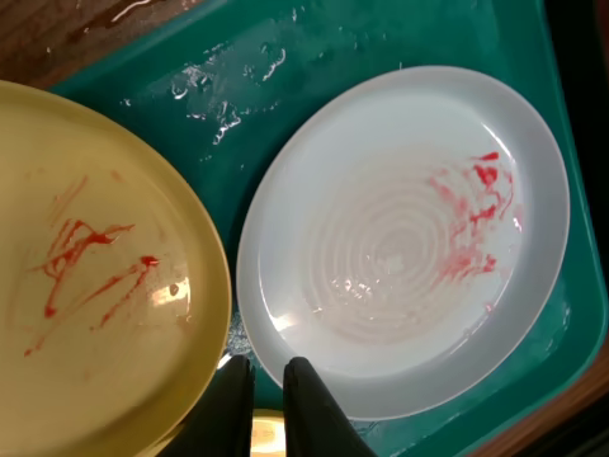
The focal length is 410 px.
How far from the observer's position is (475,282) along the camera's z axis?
0.25 metres

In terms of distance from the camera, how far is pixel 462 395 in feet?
0.93

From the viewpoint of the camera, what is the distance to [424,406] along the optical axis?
247mm

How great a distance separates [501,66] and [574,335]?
7.56 inches

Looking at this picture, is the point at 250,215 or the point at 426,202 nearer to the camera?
the point at 250,215

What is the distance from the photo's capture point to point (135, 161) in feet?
0.51

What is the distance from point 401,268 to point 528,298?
0.09 m

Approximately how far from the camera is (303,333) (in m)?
0.22

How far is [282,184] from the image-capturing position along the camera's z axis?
7.46 inches

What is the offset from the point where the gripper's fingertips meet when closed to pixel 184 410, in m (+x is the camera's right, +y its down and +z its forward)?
(-0.049, 0.054, 0.100)

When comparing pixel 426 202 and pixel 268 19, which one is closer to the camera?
pixel 268 19

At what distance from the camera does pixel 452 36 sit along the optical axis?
0.21 metres

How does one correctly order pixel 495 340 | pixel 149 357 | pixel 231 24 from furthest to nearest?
pixel 495 340, pixel 149 357, pixel 231 24

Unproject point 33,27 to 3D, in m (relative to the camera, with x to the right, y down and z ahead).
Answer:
(-0.107, -0.079, 0.153)

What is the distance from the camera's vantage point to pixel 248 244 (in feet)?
0.62

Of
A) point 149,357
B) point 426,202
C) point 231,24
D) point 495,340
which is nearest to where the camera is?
point 231,24

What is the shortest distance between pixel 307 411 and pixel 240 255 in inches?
4.81

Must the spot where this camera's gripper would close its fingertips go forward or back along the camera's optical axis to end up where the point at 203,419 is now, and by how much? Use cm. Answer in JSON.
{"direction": "back", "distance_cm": 3.2}

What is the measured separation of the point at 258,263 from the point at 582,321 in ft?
0.77

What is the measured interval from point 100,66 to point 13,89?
3.7cm

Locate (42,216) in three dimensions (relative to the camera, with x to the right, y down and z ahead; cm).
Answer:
(-10.6, -0.5, 15.8)

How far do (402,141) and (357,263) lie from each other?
66 millimetres

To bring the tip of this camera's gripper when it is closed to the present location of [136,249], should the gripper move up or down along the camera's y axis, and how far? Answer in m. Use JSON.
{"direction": "up", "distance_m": 0.025}

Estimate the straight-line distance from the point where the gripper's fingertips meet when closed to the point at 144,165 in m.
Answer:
0.10

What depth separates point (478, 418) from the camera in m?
0.29

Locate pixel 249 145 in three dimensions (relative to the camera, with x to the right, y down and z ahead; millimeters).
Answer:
(-26, -39, 191)

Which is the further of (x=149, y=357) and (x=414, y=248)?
(x=414, y=248)
